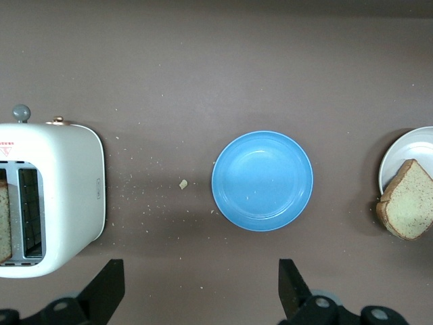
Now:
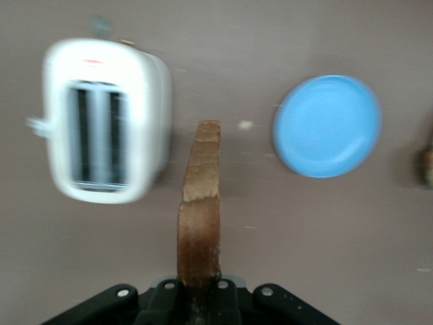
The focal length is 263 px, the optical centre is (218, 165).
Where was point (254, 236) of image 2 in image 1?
[207, 297]
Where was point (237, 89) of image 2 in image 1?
[172, 150]
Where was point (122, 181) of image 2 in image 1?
[40, 254]
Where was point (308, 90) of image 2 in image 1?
[239, 147]
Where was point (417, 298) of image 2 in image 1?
out of view
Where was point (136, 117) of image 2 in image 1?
[49, 190]
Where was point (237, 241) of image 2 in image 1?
[190, 303]
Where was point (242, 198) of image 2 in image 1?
[190, 257]
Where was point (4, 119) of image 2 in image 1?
out of view
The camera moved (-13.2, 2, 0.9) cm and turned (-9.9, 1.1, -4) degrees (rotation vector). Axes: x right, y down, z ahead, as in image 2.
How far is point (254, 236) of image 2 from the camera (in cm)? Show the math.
Same point in image 1: (207, 297)
Lens distortion: small
Corrected for the turn = (207, 297) rotated by (9.9, -1.1, 4) degrees = (196, 243)
Shift in x = 196 - 254 = -58 px
Pixels from centre = 196 - 218 = -22 px
Depth = (focal length * move right - pixels from centre * move ahead) / shift = (263 * (-13.2) - (-22) * 0.9) / (-58) = (-3471.6 - (-19.8)) / (-58) = -3451.8 / (-58) = 59.5 cm
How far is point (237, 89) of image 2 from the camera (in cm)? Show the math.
Same point in image 1: (172, 150)
Lens distortion: small
Corrected for the turn = (172, 150) rotated by (9.9, -1.1, 4) degrees = (168, 100)
Shift in x = 168 - 237 = -69 px
Pixels from centre = 168 - 218 = -50 px
Depth = (focal length * move right - pixels from centre * move ahead) / shift = (263 * (-13.2) - (-50) * 0.9) / (-69) = (-3471.6 - (-45)) / (-69) = -3426.6 / (-69) = 49.7 cm
